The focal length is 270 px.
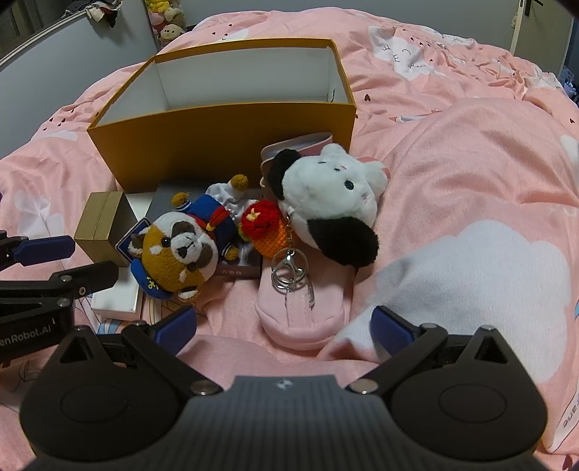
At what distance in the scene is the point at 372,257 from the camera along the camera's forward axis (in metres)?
0.174

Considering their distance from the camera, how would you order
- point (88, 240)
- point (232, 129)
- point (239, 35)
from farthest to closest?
1. point (239, 35)
2. point (232, 129)
3. point (88, 240)

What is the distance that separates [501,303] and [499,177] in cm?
13.2

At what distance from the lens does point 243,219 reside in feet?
0.699

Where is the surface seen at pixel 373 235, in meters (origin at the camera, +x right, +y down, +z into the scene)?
(0.056, -0.007, 0.171)

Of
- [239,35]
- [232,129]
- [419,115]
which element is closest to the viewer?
[232,129]

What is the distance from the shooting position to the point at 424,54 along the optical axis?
510mm

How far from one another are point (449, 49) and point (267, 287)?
0.970m

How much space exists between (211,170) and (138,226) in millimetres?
114

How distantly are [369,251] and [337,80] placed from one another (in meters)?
0.252

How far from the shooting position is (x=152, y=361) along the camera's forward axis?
6.3cm

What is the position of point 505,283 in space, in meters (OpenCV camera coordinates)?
(0.109, 0.019, 0.102)

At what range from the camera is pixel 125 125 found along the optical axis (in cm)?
23.0

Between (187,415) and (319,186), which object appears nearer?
(187,415)

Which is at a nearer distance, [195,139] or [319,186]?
[319,186]

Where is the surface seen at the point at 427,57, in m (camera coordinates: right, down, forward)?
(0.367, -0.495, 0.512)

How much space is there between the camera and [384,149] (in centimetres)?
27.2

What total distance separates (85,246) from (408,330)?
0.882 ft

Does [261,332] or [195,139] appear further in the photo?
[195,139]

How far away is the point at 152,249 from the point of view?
0.198 metres

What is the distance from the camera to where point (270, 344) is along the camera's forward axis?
211 millimetres

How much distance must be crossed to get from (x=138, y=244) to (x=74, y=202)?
0.567 feet

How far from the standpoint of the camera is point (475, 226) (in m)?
0.133
